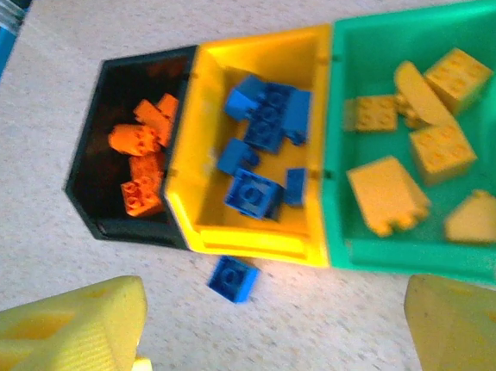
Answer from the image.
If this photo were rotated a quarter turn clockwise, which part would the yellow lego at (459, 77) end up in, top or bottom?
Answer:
bottom
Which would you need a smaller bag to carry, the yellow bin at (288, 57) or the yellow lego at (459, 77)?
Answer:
the yellow lego
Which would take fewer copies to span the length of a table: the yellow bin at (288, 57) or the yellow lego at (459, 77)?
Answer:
the yellow bin
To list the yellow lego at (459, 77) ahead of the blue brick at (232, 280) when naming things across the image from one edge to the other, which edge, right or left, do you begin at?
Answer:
right
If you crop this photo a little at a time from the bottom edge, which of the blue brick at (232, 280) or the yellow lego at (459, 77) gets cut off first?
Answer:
the blue brick
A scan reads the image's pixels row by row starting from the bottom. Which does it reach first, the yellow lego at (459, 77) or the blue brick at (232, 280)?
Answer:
the blue brick
